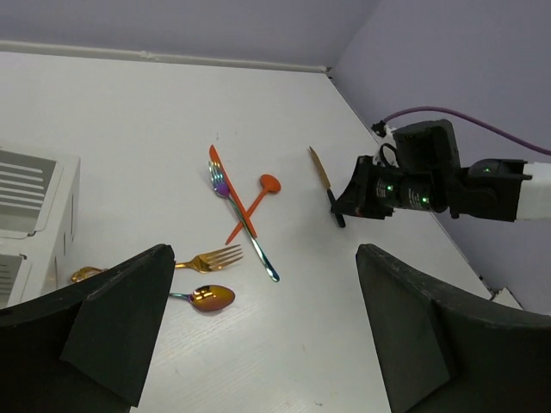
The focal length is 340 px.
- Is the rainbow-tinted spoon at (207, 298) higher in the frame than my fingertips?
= no
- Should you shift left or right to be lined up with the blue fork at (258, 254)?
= left
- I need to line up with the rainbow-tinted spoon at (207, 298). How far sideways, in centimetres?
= 8.0 left
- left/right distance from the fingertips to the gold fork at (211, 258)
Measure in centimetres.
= 8.4 left
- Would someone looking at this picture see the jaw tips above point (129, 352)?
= yes
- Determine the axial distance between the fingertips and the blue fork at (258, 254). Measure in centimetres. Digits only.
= 18.4
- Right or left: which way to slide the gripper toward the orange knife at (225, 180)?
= left
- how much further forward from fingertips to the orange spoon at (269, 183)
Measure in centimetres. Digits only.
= 31.9
